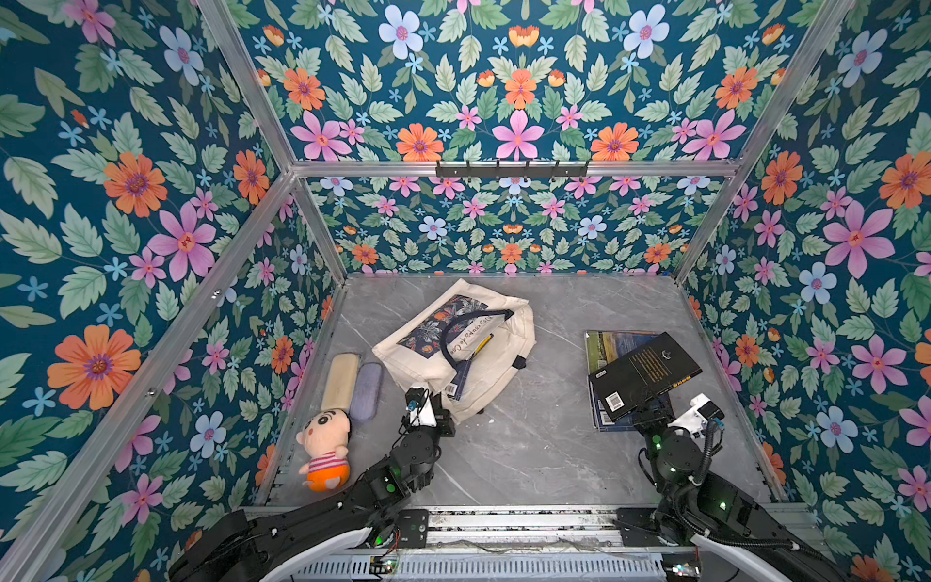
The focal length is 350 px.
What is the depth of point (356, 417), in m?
0.886
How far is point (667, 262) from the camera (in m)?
1.231
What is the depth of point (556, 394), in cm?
94.5
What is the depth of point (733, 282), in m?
1.002
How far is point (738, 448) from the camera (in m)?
0.866
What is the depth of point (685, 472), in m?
0.544
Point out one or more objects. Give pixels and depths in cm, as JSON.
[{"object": "purple fabric glasses case", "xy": [368, 378], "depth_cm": 94.7}, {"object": "beige glasses case", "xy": [338, 390], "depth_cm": 91.3}]
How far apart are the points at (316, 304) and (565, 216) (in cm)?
82.7
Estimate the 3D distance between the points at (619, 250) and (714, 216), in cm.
27.9
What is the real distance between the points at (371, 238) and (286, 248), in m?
0.254
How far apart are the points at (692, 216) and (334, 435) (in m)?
1.160
